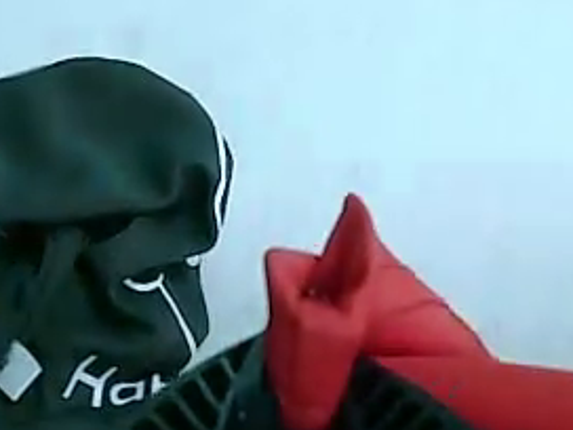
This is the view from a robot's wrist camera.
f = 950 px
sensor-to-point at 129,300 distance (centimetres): 35.3
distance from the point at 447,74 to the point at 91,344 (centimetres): 20.1
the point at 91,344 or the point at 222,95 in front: point at 91,344
